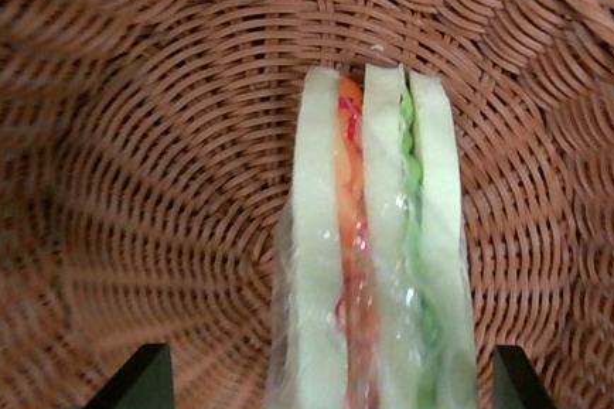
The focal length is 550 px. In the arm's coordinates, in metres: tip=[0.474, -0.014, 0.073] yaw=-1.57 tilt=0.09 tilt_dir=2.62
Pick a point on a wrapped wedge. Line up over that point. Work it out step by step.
Wrapped wedge: pixel (371, 313)
Spot straight below the gripper: (336, 354)
Error right in the picture ~ 0.011 m
Error up in the picture ~ 0.022 m
Picture right, in the arm's axes = (cos(yaw), sin(yaw)) = (cos(-1.57), sin(-1.57)) = (0.001, -1.000)
Picture up, in the arm's axes = (-sin(yaw), cos(yaw)) = (1.000, 0.001)
Move = error right * picture right + error up * picture up = 0.011 * (0.001, -1.000) + 0.022 * (1.000, 0.001) = (0.022, -0.011) m
Target = tip + move = (0.474, -0.014) + (0.022, -0.011) = (0.496, -0.025) m
Length of the move = sqrt(0.022**2 + (-0.011)**2) = 0.025 m
Lined up to begin with (within 0.02 m)? 0.025 >= 0.02, so no
